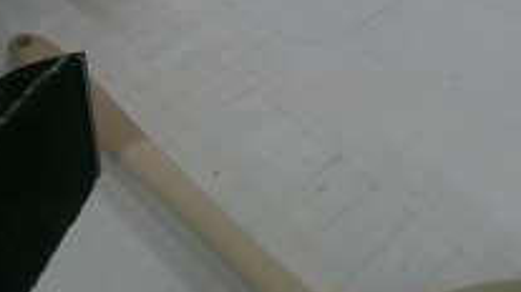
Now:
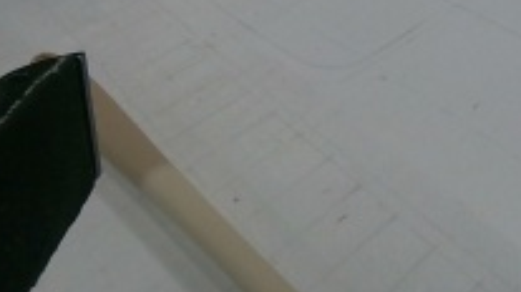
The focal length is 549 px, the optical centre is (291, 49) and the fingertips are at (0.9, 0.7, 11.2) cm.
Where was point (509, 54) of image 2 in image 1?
[491, 25]
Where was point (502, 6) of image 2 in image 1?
out of view
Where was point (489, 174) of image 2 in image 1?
[470, 142]
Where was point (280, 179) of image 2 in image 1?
[260, 152]
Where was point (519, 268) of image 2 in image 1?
[498, 232]
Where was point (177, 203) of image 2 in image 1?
[156, 177]
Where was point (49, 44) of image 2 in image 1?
[27, 26]
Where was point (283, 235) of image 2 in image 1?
[262, 206]
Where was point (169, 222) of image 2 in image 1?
[148, 197]
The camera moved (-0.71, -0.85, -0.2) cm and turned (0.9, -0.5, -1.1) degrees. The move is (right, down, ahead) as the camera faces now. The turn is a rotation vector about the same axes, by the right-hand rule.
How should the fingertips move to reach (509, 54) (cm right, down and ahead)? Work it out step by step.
Same point in image 1: (491, 25)
Lens distortion: small
Without the rotation = (491, 25) rotated by (-0.9, 0.5, 1.1) degrees = (497, 37)
Parallax in y = 37 - 54 = -17 px
Pixels from centre = 37 - 49 = -12 px
Depth = (focal length * move down - pixels from centre * move ahead) / parallax = (549 * (-0.85) - (-12) * (-0.2)) / (-17) = (-466.65 - 2.4) / (-17) = -469.05 / (-17) = 27.6 cm
Right of the camera = (x - centre x) * depth / focal length = (509 - 291) * 27.6 / 549 = 11.0 cm
Down from the camera = (y - centre y) * depth / focal length = (54 - 49) * 27.6 / 549 = 0.3 cm
From the fingertips = (right, down, depth) - fingertips = (11.0, 0.3, 27.6) - (0.9, 0.7, 11.2) = (10.1, -0.4, 16.4) cm
Between the fingers? no
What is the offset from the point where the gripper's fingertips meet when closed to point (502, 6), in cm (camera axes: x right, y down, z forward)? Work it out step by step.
Same point in image 1: out of view, so can't triangulate
Depth by eye ~ 31.7 cm
Right of the camera = (x - centre x) * depth / focal length = (502 - 291) * 31.7 / 549 = 12.2 cm
Down from the camera = (y - centre y) * depth / focal length = (6 - 49) * 31.7 / 549 = -2.5 cm
From the fingertips = (right, down, depth) - fingertips = (12.2, -2.5, 31.7) - (0.9, 0.7, 11.2) = (11.3, -3.2, 20.5) cm
Between the fingers? no
